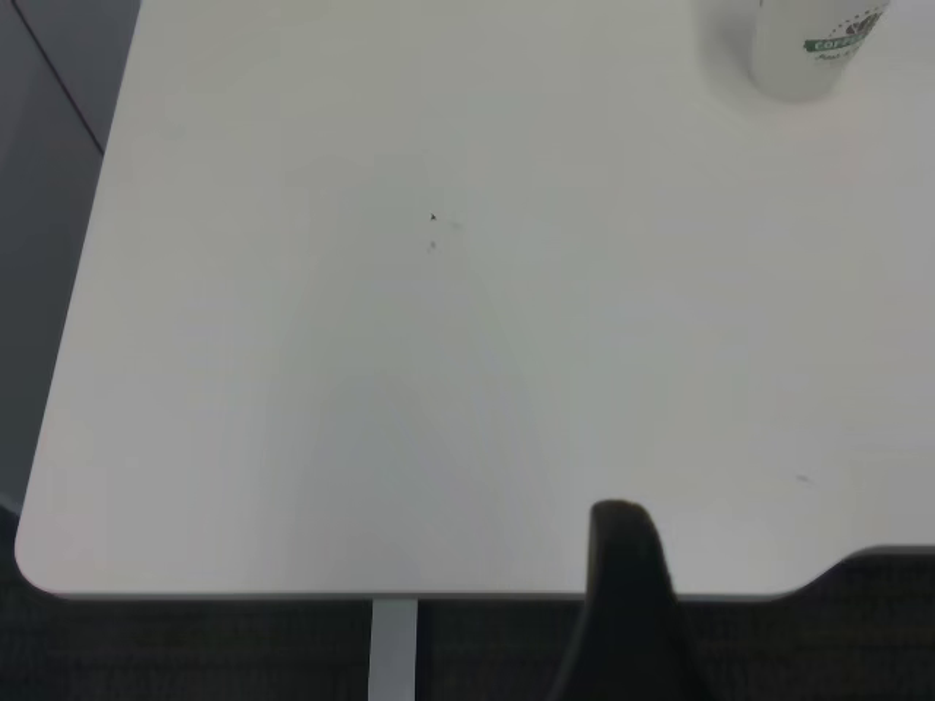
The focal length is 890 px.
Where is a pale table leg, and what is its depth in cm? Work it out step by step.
Pixel: (395, 617)
Edges: (369, 649), (415, 650)
Size in pixels = √((415 - 369)² + (650 - 649)²) = 46 px
True size ≈ 6.4 cm
Depth = focal length · true size / size in pixels = 890 · 6.4 / 46 = 123.8 cm
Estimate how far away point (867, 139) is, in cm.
58.6
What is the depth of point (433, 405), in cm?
51.7
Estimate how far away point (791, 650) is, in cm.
125.9
